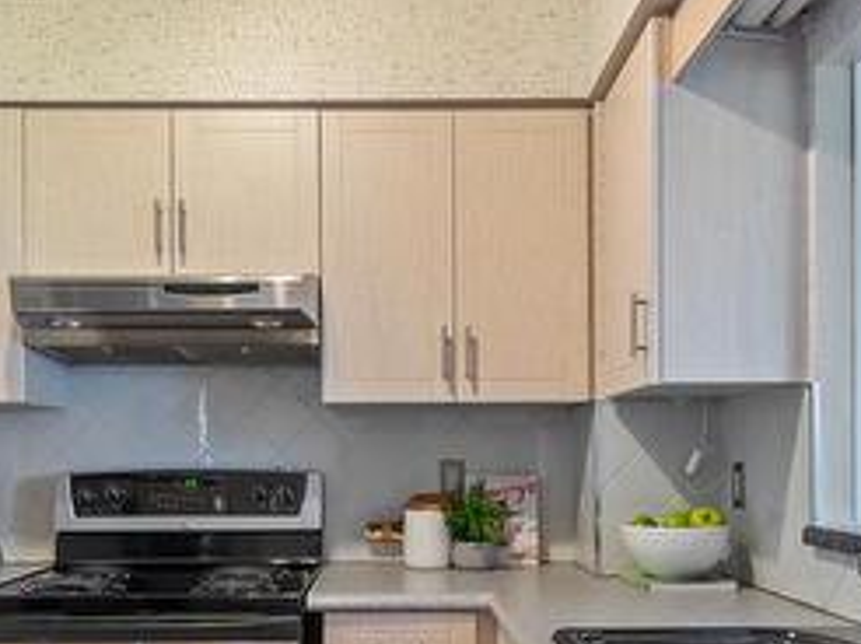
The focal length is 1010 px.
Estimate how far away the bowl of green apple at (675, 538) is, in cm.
214.3
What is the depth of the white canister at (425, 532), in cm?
262.7
